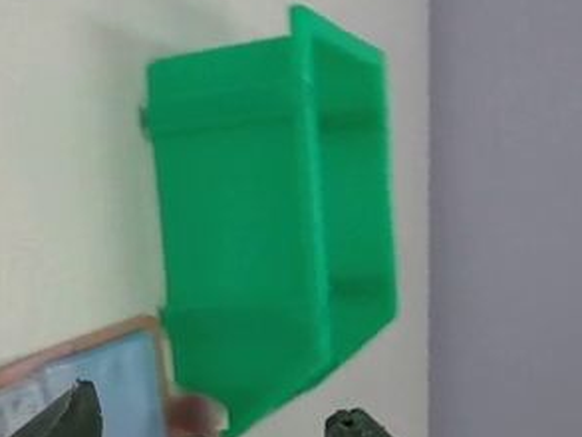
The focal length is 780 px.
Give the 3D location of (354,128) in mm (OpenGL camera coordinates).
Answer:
(33, 47, -422)

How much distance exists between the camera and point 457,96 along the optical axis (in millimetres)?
918

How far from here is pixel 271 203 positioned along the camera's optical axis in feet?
1.063

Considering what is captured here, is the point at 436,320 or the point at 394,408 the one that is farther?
the point at 436,320

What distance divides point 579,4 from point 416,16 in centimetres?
18.7

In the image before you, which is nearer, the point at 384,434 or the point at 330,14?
the point at 384,434

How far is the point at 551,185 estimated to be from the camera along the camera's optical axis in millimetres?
857

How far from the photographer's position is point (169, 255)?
0.349m

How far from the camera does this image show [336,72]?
0.391 meters

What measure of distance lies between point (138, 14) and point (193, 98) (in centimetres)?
4.6

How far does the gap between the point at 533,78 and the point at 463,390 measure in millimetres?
350

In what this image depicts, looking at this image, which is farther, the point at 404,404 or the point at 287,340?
the point at 404,404

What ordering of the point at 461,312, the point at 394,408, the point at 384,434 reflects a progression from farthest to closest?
the point at 461,312 → the point at 394,408 → the point at 384,434

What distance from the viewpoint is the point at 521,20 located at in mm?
908

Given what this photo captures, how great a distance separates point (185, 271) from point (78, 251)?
6.2cm

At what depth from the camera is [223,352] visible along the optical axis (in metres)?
0.336

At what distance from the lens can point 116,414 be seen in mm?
290

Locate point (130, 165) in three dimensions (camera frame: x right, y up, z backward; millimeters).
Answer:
(-68, 22, -332)

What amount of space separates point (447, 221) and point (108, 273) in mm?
632

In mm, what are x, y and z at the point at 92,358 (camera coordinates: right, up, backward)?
(-73, -51, -281)

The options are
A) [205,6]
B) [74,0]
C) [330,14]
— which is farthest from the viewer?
[330,14]

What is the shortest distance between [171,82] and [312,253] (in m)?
0.098

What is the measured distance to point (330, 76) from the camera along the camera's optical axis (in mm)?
395
